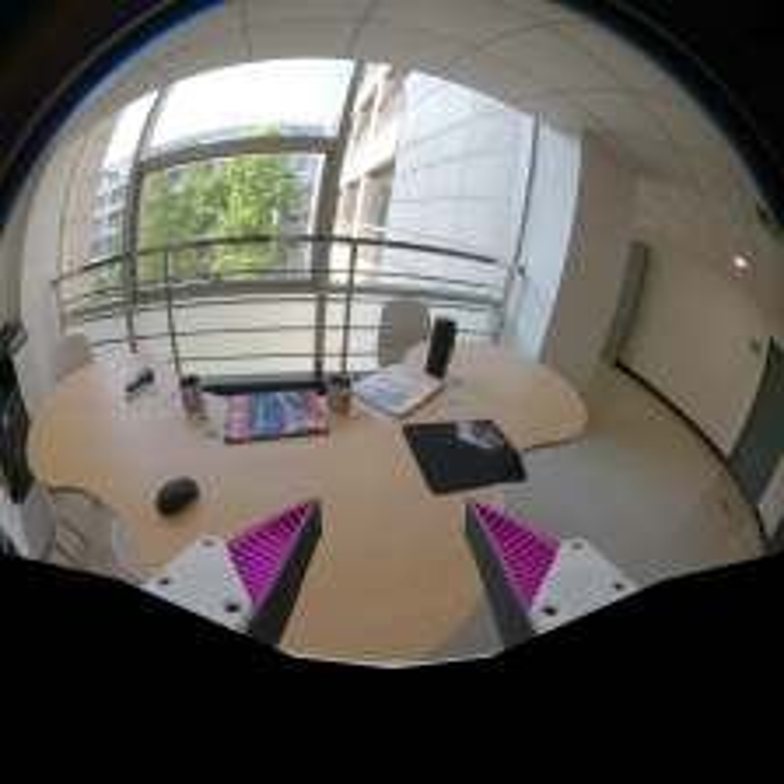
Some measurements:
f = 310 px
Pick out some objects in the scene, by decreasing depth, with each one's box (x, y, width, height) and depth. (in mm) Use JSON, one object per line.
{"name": "white chair", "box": [378, 298, 52, 70], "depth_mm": 1810}
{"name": "black cylindrical speaker", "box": [427, 315, 31, 59], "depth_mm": 1051}
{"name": "white book", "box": [354, 364, 90, 49], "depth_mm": 1001}
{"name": "mug", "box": [326, 378, 28, 32], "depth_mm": 822}
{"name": "red and blue magazine", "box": [224, 388, 105, 56], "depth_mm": 774}
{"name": "black mouse pad", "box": [402, 420, 123, 74], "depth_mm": 756}
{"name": "mug", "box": [178, 374, 25, 36], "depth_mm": 704}
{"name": "black computer mouse", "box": [158, 476, 42, 38], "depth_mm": 478}

